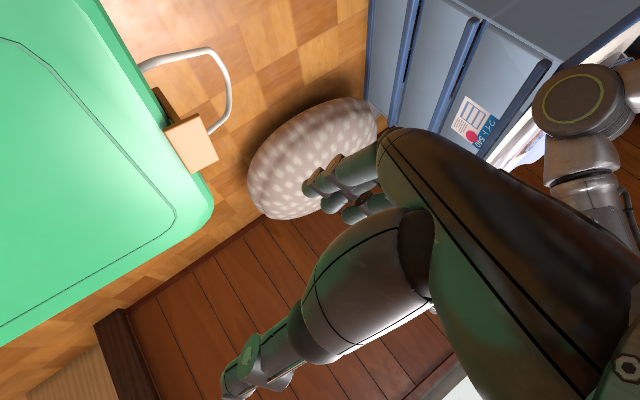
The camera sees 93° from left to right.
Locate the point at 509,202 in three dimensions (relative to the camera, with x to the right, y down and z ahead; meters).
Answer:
(0.046, 0.001, 0.073)

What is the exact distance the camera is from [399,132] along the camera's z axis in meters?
0.131

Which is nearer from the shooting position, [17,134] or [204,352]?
[17,134]

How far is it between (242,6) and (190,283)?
1097mm

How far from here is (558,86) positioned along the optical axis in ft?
1.451

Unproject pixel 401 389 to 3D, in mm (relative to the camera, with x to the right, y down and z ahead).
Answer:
(293, 681, 1087)

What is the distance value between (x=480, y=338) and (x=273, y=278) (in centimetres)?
129.4

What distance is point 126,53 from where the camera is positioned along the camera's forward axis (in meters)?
0.161

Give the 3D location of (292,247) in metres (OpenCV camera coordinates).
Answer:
(-0.122, 0.212, 1.347)

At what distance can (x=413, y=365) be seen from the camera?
3.658ft

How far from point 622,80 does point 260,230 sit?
4.066 feet

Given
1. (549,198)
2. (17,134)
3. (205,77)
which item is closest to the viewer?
(549,198)

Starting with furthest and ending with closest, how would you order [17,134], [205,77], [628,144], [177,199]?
[628,144] → [205,77] → [177,199] → [17,134]

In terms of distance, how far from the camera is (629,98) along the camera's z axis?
391mm

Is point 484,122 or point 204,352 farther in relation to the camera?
point 204,352

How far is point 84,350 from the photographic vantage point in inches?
52.56

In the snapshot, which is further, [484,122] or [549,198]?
[484,122]

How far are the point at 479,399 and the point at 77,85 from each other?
139.1cm

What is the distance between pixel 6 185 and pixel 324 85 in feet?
3.168

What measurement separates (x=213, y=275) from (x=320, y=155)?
0.772 m

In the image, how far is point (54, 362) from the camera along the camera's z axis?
1.257 meters

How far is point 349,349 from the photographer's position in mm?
106

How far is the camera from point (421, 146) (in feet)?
0.364
